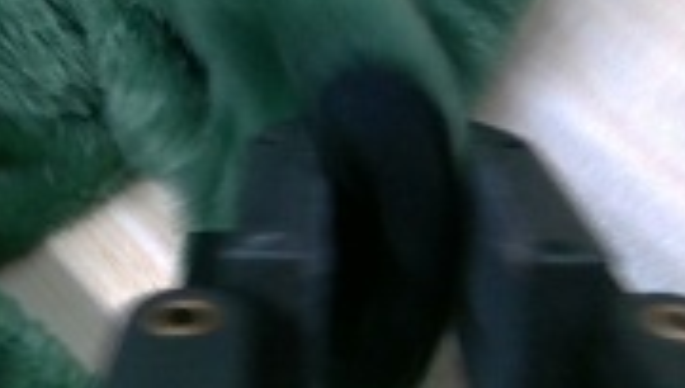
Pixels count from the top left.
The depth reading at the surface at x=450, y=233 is 8.7 cm.
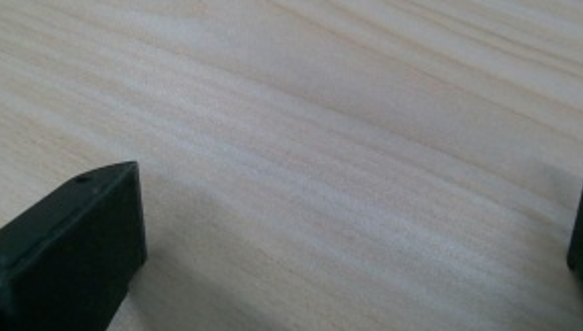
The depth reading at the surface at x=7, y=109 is 11.7 cm.
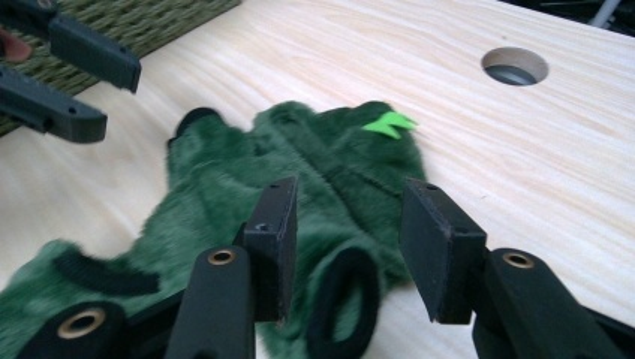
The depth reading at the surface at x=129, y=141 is 26.2 cm.
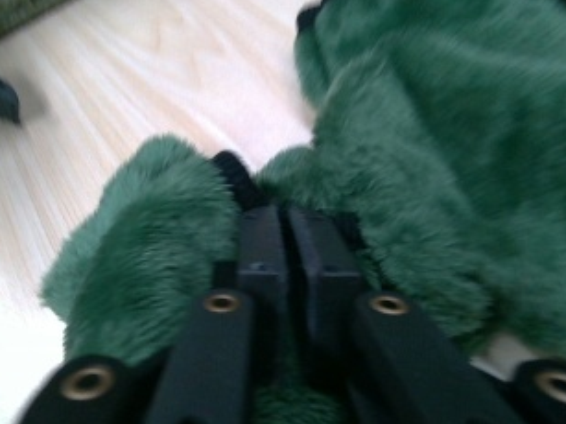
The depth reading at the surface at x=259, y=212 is 10.1 cm.
